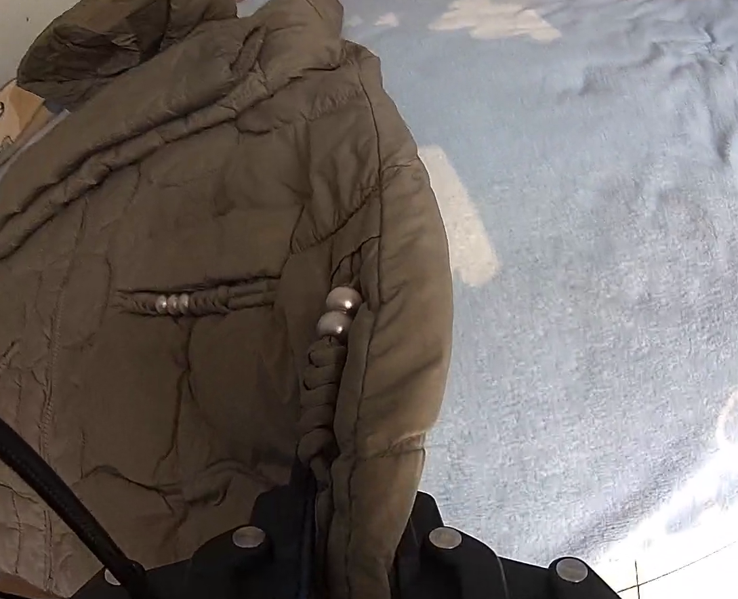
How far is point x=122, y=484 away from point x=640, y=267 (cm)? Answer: 28.6 cm
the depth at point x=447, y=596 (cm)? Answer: 6.2 cm
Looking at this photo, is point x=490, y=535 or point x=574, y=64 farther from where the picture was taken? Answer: point x=574, y=64
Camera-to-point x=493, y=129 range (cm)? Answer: 24.9 cm
